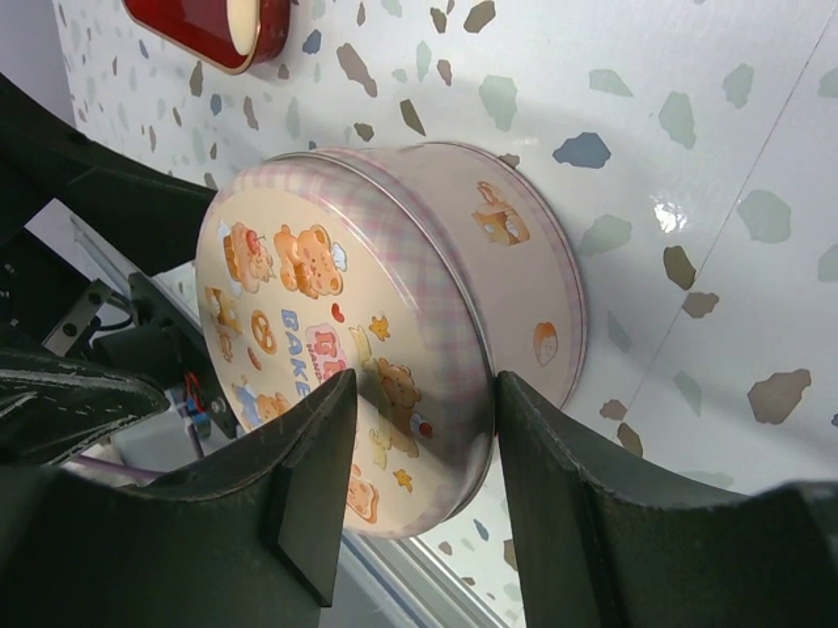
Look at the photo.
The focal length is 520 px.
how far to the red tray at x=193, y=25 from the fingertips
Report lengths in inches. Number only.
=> 11.1
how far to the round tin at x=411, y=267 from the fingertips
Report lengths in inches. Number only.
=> 1.4
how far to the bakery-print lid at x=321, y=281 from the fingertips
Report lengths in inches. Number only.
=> 1.7
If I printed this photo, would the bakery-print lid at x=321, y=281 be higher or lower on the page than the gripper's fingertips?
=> higher
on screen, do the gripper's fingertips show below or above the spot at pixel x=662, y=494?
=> above
